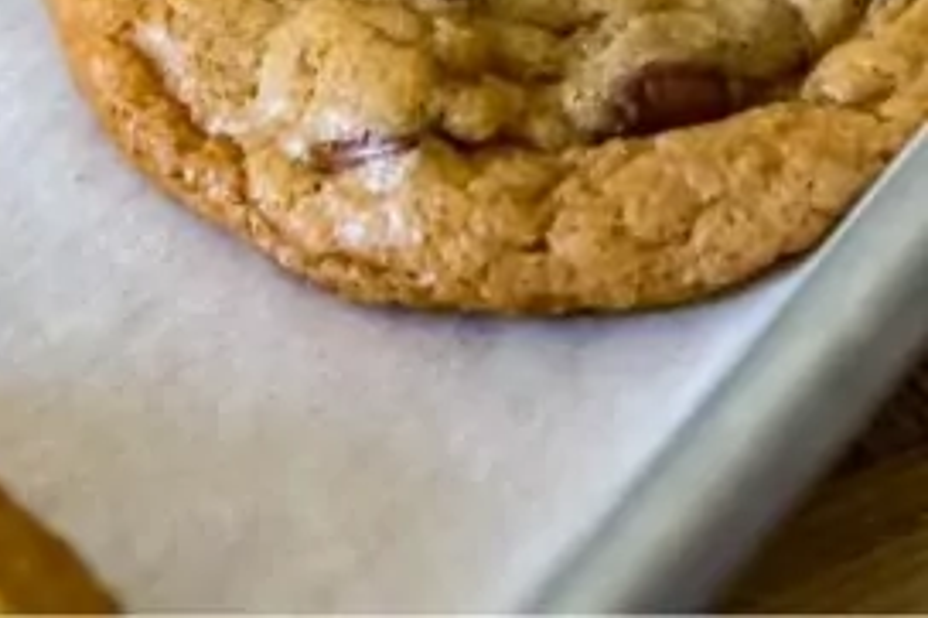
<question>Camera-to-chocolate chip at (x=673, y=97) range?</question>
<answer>It's roughly 39.3 cm from the lens.</answer>
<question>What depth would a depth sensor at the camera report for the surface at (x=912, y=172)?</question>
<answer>37.9 cm, roughly.</answer>
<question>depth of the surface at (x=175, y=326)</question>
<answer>Close to 39.1 cm.</answer>
